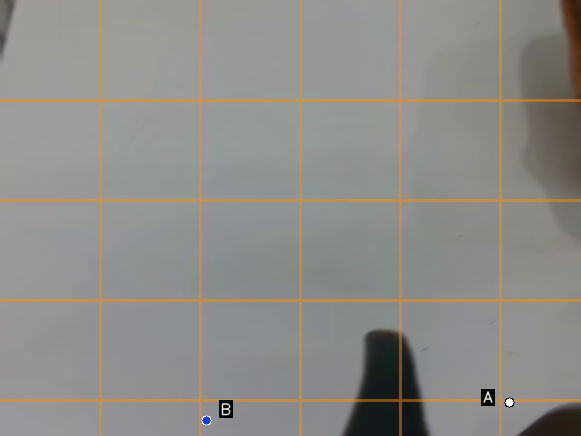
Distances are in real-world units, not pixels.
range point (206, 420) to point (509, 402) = 19.2 centimeters.
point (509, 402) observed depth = 41.9 centimeters.
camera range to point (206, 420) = 42.9 centimeters.
